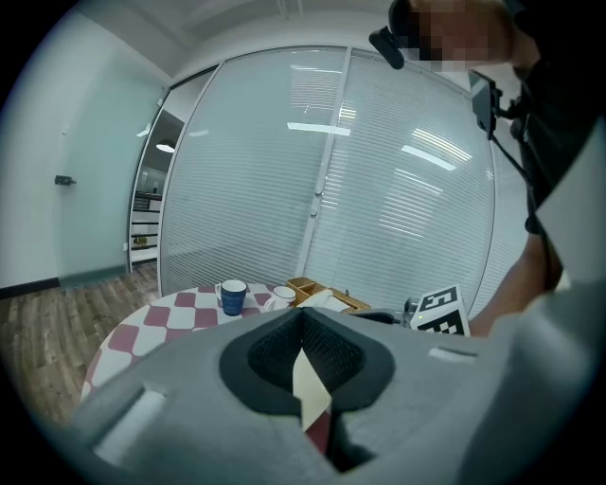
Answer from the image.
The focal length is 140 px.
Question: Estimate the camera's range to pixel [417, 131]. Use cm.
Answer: ~52.7 centimeters

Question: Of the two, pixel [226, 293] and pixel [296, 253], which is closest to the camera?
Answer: Pixel [226, 293]

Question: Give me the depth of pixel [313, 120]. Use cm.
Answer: ~61.3 centimeters

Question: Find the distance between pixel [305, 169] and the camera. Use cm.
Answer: ~64.1 centimeters

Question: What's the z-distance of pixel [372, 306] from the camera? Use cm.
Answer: ~63.3 centimeters

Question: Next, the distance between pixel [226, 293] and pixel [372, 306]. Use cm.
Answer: ~65.2 centimeters

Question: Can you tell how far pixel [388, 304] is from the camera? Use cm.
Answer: ~61.7 centimeters

